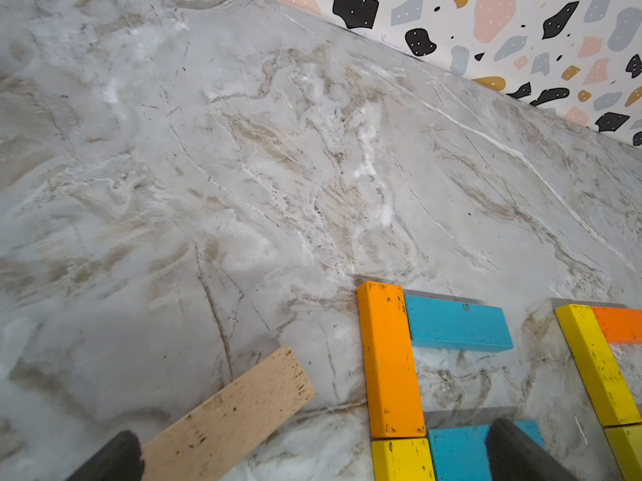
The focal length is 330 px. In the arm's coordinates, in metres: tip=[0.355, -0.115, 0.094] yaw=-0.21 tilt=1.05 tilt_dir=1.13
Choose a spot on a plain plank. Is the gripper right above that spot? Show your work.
Plain plank: at (227, 431)
Where the gripper would land: (245, 454)
Error right in the image ~ -0.009 m
Error up in the image ~ 0.009 m
Image right, in the arm's axes = (cos(yaw), sin(yaw)) = (cos(-0.21), sin(-0.21)) = (0.978, -0.208)
Image up, in the arm's axes = (-sin(yaw), cos(yaw)) = (0.208, 0.978)
Move = error right * image right + error up * image up = -0.009 * (0.978, -0.208) + 0.009 * (0.208, 0.978) = (-0.007, 0.011) m
New position = tip + move = (0.355, -0.115) + (-0.007, 0.011) = (0.348, -0.104) m
Length of the move = sqrt((-0.007)**2 + 0.011**2) = 0.013 m
Lined up (within 0.02 m)? 0.013 < 0.02, so yes
